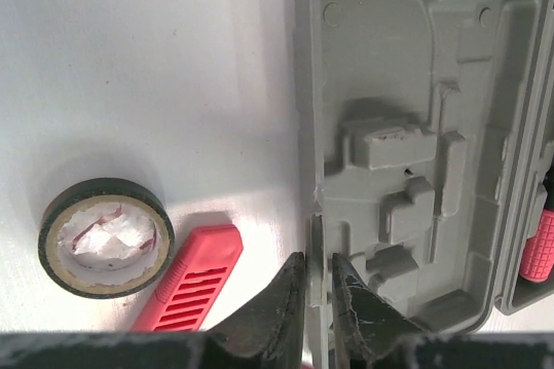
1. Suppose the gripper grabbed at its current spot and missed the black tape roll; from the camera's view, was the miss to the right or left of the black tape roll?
right
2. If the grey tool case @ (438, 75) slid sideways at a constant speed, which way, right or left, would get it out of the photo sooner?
right
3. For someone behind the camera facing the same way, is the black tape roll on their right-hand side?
no
